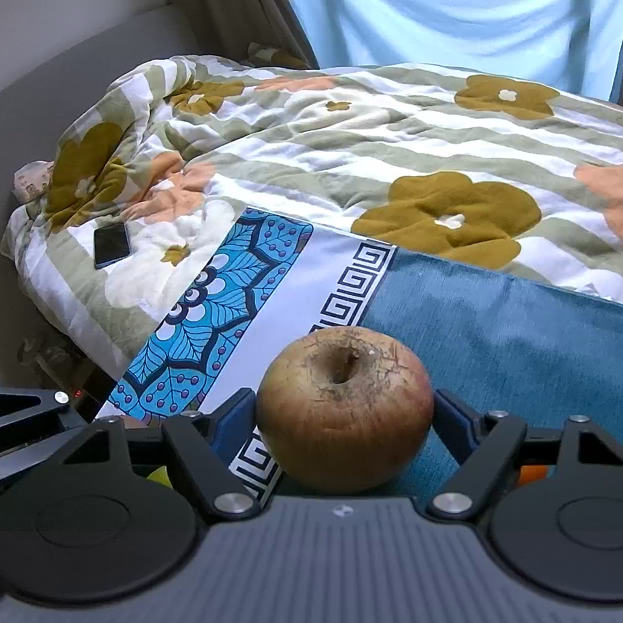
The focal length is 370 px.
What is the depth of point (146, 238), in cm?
63.1
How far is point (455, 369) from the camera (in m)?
0.194
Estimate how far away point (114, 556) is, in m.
0.037
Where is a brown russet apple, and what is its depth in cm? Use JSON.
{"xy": [346, 400], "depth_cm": 11.3}
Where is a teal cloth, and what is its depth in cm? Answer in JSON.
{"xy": [545, 354], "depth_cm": 18.9}
